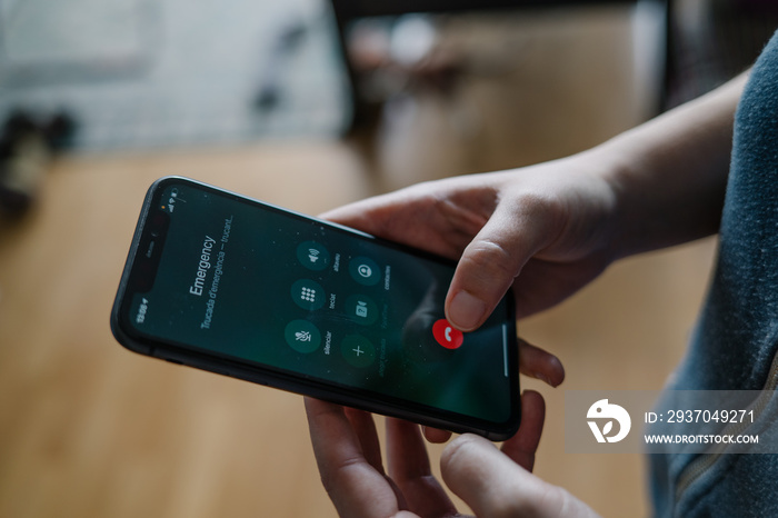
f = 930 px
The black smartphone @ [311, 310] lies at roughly 318 millimeters from the camera.
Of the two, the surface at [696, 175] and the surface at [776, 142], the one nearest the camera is the surface at [776, 142].
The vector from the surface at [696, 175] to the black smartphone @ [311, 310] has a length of 143 millimeters.
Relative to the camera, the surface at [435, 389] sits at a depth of 321 millimeters.
